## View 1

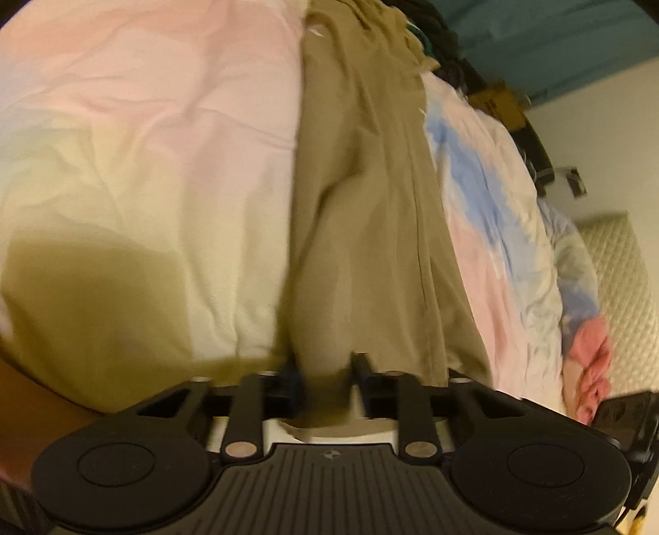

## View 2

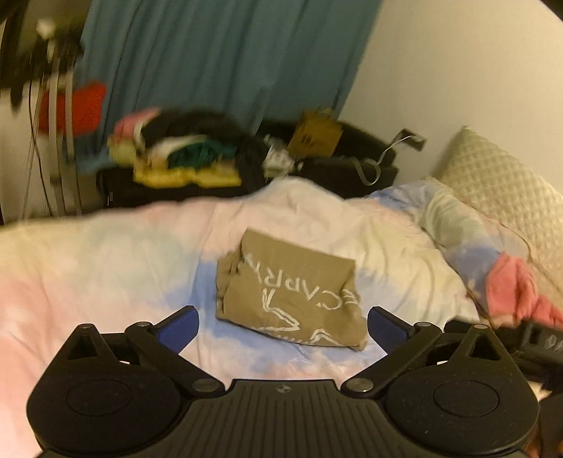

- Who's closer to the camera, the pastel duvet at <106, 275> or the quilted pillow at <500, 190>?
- the pastel duvet
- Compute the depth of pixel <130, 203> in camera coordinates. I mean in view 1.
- 11.1 cm
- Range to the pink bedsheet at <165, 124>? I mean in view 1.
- 12.7 cm
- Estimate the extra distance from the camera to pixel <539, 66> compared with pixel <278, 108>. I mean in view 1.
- 93.5 cm
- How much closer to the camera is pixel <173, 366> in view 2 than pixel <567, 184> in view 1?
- 117.1 cm
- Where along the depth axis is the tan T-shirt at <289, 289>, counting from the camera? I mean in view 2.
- 40.9 cm
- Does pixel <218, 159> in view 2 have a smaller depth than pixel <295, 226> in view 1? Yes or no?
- no
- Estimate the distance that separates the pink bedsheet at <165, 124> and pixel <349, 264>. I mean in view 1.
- 12.7 cm
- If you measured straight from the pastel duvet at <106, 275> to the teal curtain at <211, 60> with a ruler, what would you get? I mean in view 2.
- 129.3 cm
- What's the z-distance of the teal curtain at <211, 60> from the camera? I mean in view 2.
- 111.6 cm
